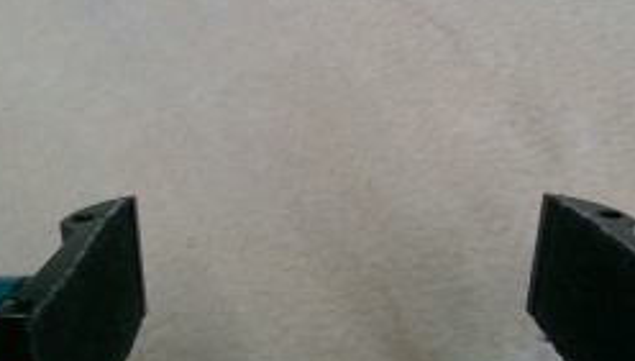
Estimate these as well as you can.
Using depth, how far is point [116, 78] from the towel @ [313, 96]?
6.2cm

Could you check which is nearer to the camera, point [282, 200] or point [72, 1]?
Point [282, 200]

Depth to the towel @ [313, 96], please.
16.8cm

